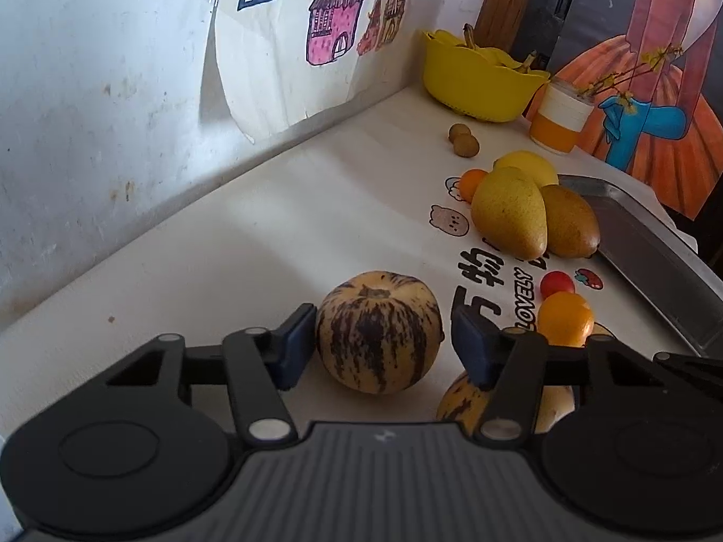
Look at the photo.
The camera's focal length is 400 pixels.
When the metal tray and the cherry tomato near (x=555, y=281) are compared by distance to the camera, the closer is the cherry tomato.
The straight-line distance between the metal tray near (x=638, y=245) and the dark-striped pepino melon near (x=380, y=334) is 15 inches.
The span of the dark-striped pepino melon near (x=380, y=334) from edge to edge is 2 inches.
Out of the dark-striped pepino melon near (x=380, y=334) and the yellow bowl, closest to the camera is the dark-striped pepino melon.
